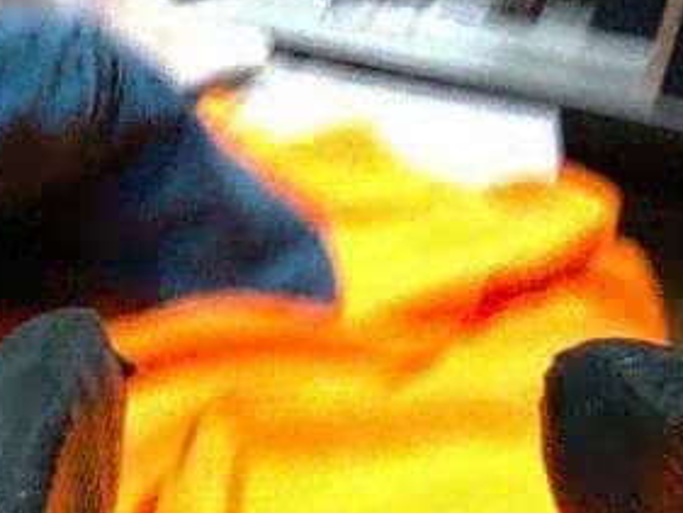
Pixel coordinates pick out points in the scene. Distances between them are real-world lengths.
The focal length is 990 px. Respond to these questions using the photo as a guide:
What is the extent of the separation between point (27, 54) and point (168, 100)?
0.04m

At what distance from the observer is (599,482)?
9.3cm

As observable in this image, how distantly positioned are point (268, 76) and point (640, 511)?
1.984 feet

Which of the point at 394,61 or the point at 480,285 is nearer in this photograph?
the point at 480,285

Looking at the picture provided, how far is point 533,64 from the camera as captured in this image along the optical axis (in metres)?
0.94

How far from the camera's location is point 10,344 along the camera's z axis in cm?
8.8

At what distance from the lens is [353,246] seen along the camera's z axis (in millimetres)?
373

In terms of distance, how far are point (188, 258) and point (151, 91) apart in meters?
0.05

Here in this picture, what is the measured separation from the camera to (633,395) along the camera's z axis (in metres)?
0.08

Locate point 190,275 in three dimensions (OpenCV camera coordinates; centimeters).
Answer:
(-4.6, 0.6, 29.5)

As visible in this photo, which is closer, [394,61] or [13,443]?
[13,443]

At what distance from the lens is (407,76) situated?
82.4 centimetres

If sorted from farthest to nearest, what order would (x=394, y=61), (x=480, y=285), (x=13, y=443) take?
(x=394, y=61)
(x=480, y=285)
(x=13, y=443)

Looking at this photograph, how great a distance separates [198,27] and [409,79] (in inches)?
11.50

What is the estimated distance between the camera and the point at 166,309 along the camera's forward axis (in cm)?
29.7

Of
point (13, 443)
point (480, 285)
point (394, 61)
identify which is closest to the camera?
point (13, 443)

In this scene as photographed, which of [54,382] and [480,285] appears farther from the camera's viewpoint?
[480,285]

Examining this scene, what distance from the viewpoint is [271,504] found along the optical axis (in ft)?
0.77

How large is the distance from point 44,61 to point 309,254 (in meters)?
0.11

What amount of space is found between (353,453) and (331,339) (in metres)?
0.04

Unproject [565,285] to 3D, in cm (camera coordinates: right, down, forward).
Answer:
(8.5, 1.1, 37.9)

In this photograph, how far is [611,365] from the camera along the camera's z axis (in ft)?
0.29

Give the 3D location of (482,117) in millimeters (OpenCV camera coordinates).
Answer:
(94, -93, 673)
